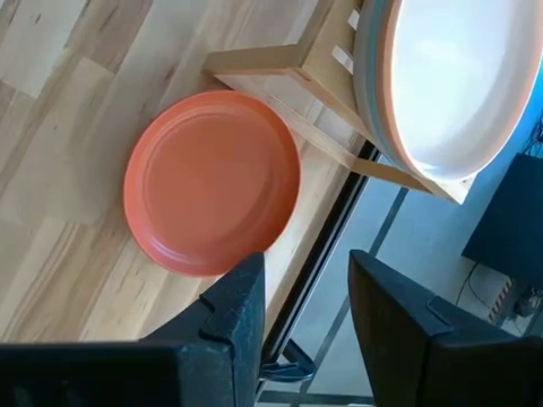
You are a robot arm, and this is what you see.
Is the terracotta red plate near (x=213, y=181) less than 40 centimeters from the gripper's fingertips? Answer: Yes.
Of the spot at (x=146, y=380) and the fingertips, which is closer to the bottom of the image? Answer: The spot at (x=146, y=380).
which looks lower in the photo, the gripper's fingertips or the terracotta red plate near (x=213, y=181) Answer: The gripper's fingertips.
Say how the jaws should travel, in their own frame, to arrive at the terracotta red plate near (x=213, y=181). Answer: 7.8 centimeters to the left, 6.1 centimeters down, 28.3 centimeters forward.
